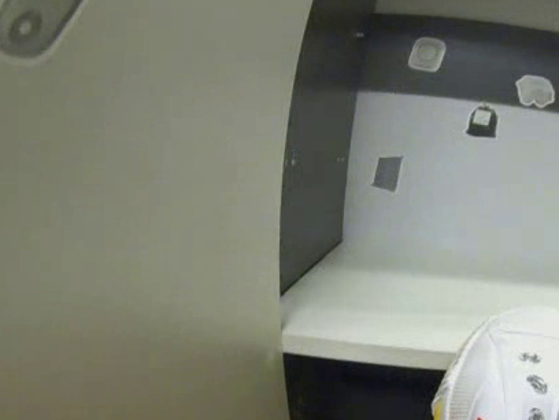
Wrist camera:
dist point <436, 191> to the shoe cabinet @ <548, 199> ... 5.1 inches
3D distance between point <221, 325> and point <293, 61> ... 6.4 inches
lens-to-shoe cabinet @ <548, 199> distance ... 16.6 inches
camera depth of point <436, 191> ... 18.5 inches
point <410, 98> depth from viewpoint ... 18.4 inches
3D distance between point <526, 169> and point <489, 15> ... 8.5 inches
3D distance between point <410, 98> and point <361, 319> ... 12.1 inches
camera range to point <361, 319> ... 11.0 inches
